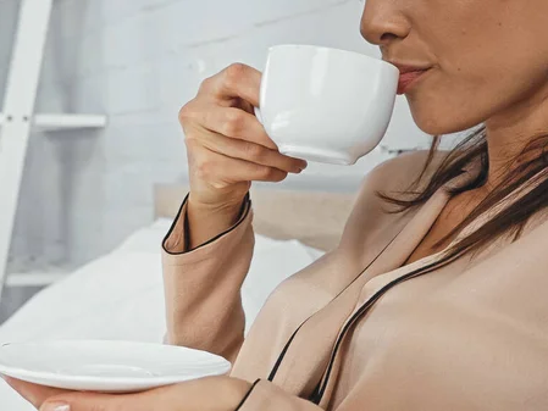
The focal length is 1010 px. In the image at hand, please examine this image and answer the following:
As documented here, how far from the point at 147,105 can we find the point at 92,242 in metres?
0.48

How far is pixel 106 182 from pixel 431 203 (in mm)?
1568

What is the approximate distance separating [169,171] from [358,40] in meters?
0.74

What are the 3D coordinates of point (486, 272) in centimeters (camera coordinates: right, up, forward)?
(15, -5, 72)

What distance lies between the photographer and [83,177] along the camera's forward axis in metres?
2.53

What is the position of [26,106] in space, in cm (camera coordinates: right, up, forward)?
(-55, 22, 223)

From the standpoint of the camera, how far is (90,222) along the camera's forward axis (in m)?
2.50

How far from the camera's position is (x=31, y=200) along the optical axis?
2952 mm

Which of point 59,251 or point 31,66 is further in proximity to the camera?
point 59,251

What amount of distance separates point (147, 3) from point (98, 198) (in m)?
0.51

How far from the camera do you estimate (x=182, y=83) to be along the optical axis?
6.61 ft

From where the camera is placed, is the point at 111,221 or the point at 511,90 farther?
the point at 111,221

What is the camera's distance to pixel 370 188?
1.06 metres

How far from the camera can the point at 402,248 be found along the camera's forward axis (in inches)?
35.0

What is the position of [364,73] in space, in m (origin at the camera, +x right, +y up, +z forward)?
(0.06, 0.09, 0.71)

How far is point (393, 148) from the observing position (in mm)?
1411

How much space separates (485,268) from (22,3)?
1.74m

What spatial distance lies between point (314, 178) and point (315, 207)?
13cm

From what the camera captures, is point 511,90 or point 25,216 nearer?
point 511,90

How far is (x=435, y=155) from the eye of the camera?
41.1 inches

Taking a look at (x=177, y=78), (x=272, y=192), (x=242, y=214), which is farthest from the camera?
(x=177, y=78)

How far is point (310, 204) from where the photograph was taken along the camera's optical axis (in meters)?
1.51

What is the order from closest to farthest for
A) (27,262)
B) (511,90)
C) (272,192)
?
(511,90)
(272,192)
(27,262)
